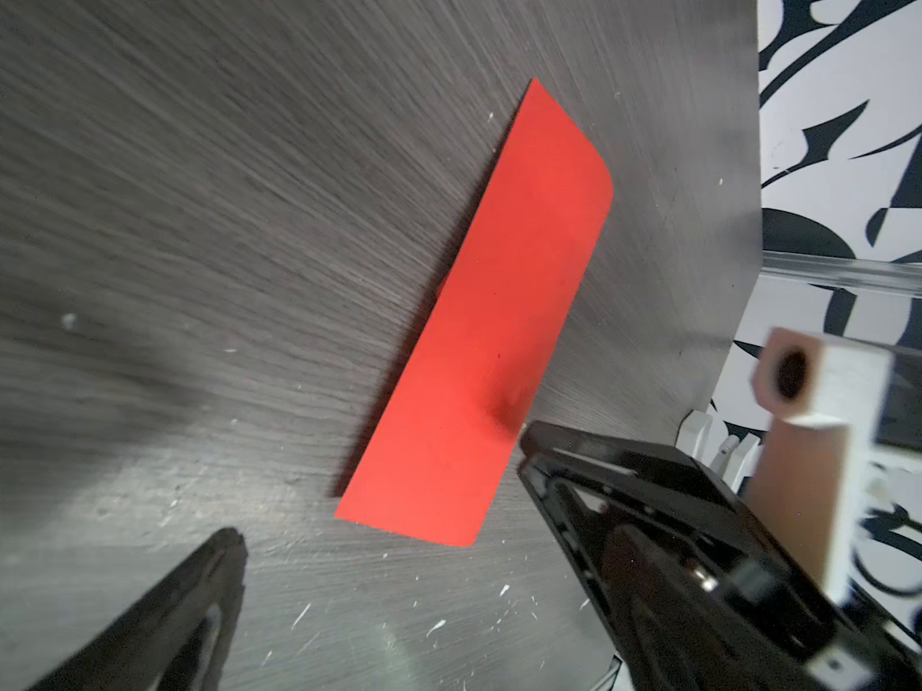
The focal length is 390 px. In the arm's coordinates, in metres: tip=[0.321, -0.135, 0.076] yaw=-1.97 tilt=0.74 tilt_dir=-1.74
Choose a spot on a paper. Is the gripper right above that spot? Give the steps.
Paper: pixel (489, 323)
Going straight down, the gripper lands at: (297, 439)
Gap right in the picture ≈ 0.104 m
Gap up in the picture ≈ 0.021 m
Picture right, in the arm's axes = (cos(yaw), sin(yaw)) = (cos(-1.97), sin(-1.97)) = (-0.389, -0.921)
Picture up, in the arm's axes = (-sin(yaw), cos(yaw)) = (0.921, -0.389)
Move = gap right × picture right + gap up × picture up = 0.104 × (-0.389, -0.921) + 0.021 × (0.921, -0.389) = (-0.021, -0.104) m
Target = tip + move = (0.321, -0.135) + (-0.021, -0.104) = (0.300, -0.239) m
Distance to move = √((-0.021)² + (-0.104)²) = 0.106 m
Lined up (within 0.02 m)? 0.106 ≥ 0.02, so no
